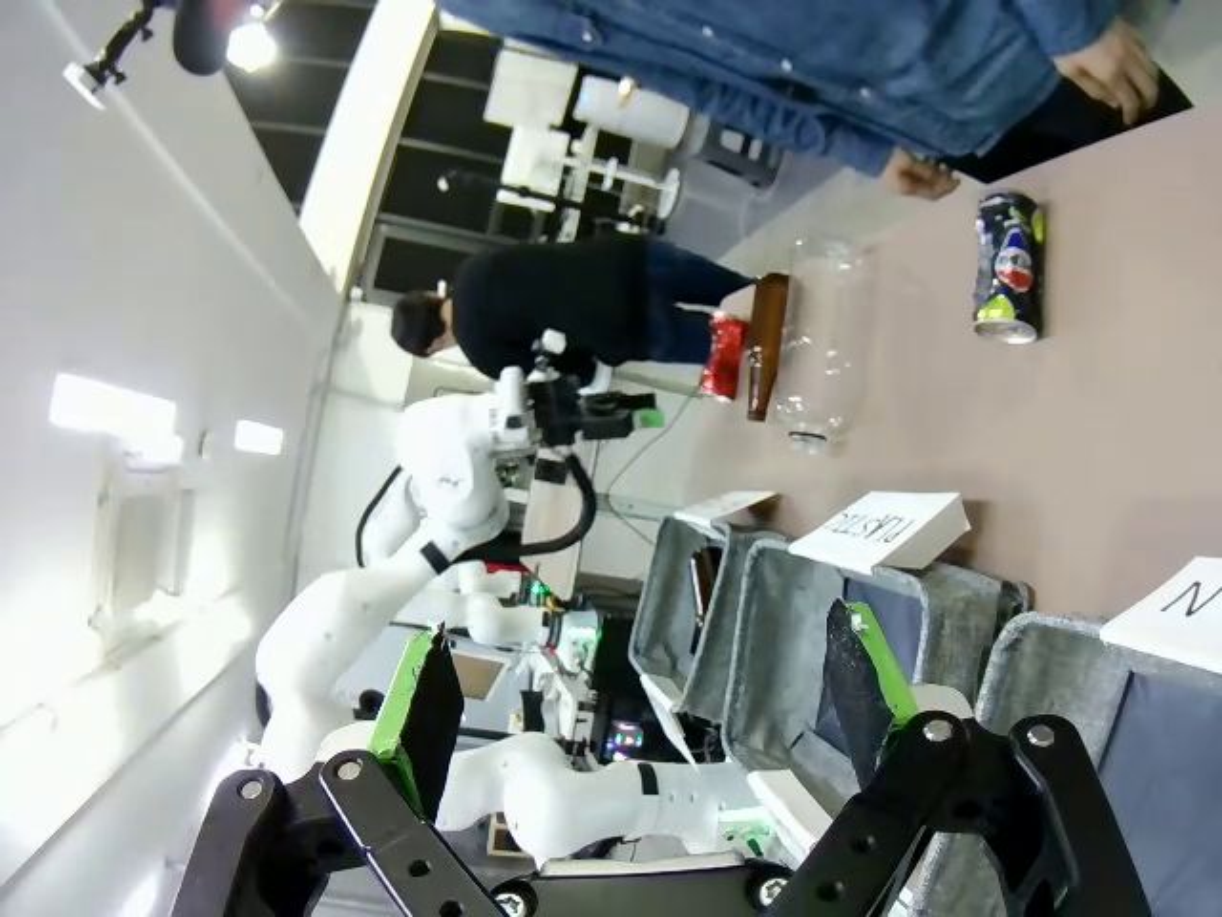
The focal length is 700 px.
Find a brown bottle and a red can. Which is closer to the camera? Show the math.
Brown bottle: pixel (766, 329), depth: about 86.6 cm
Red can: pixel (718, 381), depth: about 103.0 cm
Compare the depths: 86.6 < 103.0
Answer: brown bottle
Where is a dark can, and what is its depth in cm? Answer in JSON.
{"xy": [1007, 316], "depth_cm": 43.9}
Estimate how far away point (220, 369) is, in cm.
311.9
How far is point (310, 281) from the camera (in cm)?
430.7
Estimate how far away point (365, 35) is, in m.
4.91
